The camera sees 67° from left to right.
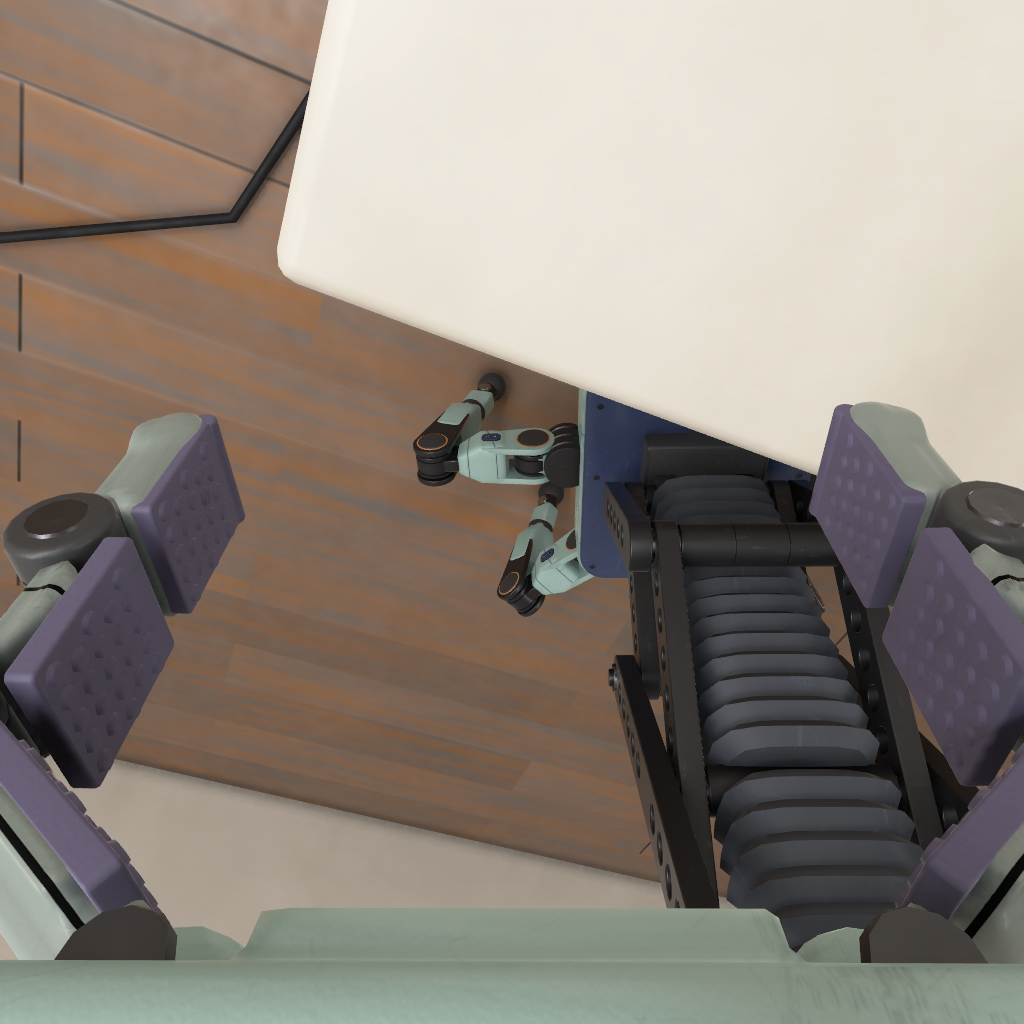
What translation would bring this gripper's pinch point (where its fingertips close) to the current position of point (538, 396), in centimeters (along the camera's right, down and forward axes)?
(4.3, -18.6, 115.6)

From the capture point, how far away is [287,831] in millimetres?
1953

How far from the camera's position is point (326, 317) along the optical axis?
3.996 ft

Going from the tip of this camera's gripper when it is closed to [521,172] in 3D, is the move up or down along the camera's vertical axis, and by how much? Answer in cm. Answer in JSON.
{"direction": "up", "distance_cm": 15.9}

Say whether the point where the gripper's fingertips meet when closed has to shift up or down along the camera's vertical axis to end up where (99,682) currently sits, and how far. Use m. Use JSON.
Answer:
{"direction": "down", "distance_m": 0.031}

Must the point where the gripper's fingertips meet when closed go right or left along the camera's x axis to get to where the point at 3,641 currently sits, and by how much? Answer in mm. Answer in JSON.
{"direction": "left", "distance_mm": 63}

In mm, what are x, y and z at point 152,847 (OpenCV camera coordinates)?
(-846, 790, 1805)

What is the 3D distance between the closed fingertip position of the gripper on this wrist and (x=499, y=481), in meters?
0.946

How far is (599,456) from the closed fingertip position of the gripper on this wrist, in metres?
0.888

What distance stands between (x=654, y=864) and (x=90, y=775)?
235.0 cm

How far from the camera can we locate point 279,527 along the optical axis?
1.474 metres

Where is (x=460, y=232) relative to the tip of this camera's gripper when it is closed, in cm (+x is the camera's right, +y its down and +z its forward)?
(-2.9, -13.6, 25.8)

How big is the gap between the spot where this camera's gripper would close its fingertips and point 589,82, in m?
0.290

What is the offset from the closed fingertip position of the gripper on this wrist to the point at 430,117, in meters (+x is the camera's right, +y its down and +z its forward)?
(-0.041, -0.179, 0.226)

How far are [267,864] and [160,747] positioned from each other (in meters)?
0.390

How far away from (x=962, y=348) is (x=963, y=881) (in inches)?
17.44

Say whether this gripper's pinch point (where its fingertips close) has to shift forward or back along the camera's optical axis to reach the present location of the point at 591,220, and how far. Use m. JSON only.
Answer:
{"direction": "forward", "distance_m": 0.254}

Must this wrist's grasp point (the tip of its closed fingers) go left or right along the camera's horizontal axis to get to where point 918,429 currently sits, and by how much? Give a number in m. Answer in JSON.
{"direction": "right", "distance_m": 0.063}

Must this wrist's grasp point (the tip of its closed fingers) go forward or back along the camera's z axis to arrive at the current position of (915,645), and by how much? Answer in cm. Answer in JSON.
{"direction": "back", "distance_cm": 3.3}

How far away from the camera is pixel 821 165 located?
1.234ft
